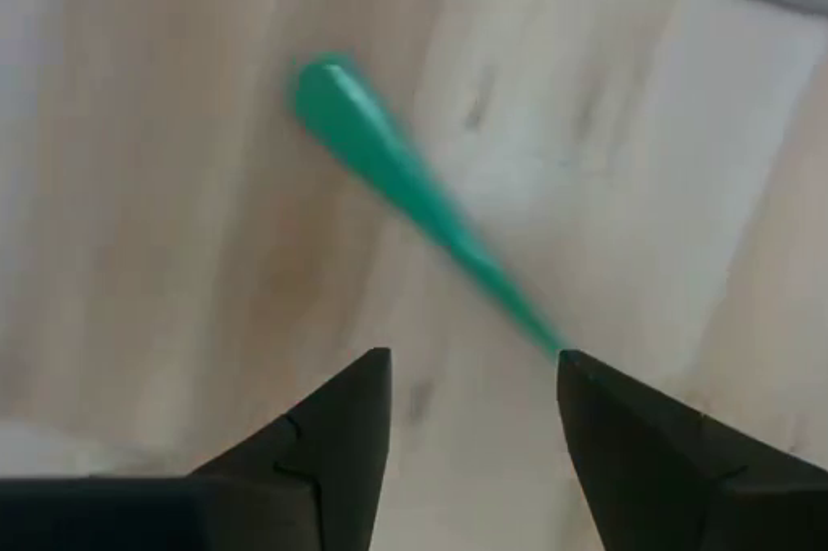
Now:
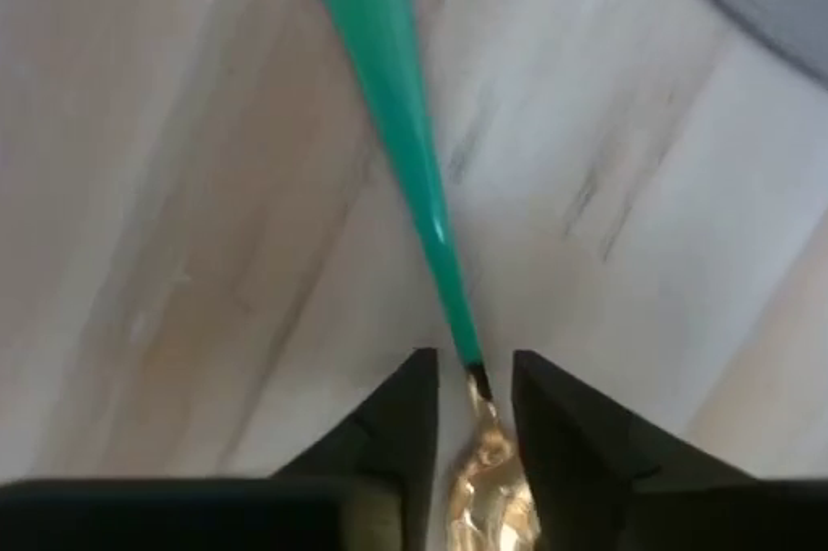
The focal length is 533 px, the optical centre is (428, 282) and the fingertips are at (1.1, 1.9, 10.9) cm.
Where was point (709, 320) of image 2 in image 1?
[705, 227]
